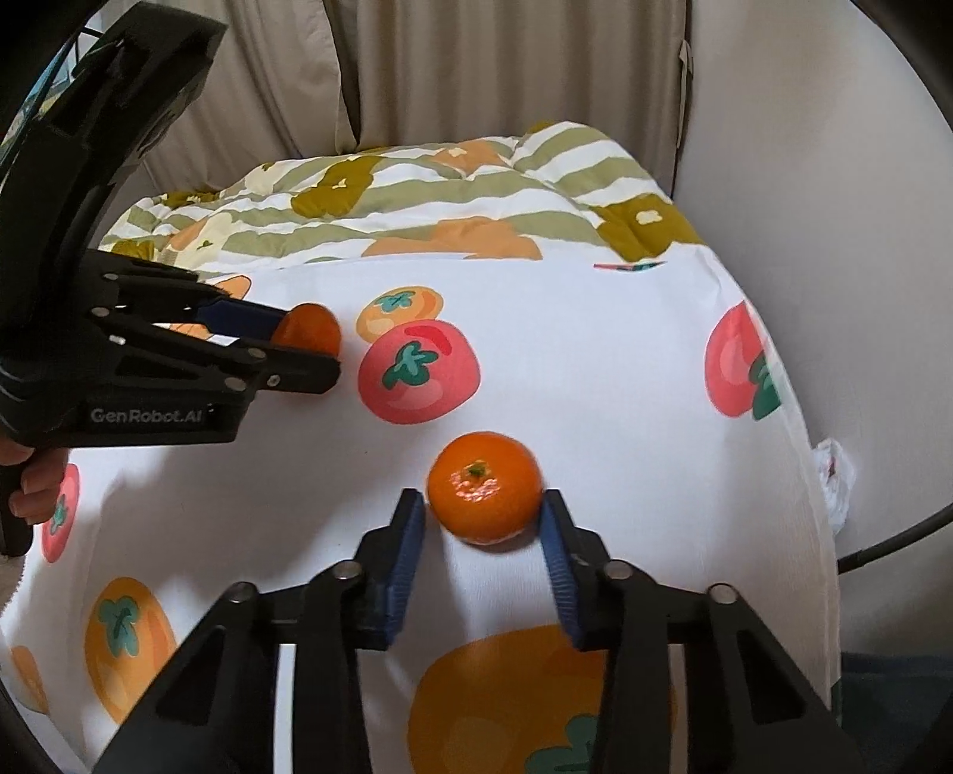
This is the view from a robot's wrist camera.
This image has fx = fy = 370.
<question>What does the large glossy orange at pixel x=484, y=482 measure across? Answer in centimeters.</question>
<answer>3.6 centimeters</answer>
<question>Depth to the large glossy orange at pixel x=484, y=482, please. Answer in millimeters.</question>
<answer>106 millimeters</answer>
